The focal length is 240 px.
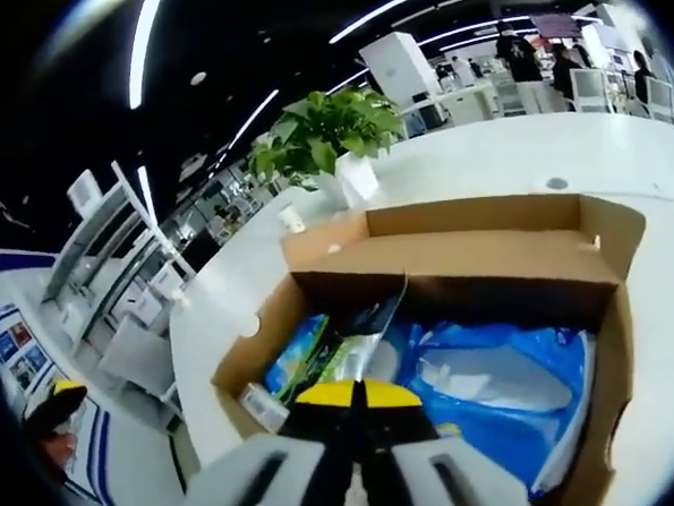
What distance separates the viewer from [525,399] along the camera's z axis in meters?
0.072

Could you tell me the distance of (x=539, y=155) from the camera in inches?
12.58

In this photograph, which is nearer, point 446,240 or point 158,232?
point 446,240

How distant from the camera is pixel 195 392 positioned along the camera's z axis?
13.63 inches

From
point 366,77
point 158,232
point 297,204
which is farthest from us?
point 366,77

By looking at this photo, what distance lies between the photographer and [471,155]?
475 mm

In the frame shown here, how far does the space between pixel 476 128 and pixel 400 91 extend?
490.7 centimetres

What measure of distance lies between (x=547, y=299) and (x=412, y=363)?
0.302ft

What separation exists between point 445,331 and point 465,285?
31 mm

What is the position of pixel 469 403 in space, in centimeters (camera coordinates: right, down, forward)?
(6.8, 7.9, 9.2)

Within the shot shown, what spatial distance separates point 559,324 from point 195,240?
109.99 inches

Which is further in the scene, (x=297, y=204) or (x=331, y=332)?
(x=297, y=204)

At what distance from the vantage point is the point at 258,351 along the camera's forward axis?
227mm

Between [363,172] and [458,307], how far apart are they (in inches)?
19.24

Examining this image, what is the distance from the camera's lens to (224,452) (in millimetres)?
203

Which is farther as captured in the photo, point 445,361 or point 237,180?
point 237,180

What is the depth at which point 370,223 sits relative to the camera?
0.354m

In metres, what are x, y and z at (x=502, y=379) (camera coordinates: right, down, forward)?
(0.084, 0.065, 0.088)

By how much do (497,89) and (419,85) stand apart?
2786 mm

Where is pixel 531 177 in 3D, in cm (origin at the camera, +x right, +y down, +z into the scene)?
(32.1, -13.6, 28.7)

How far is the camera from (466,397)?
3.79 inches

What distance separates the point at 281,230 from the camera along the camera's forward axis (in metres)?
0.818

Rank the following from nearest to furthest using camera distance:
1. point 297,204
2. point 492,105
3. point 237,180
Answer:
point 297,204
point 492,105
point 237,180
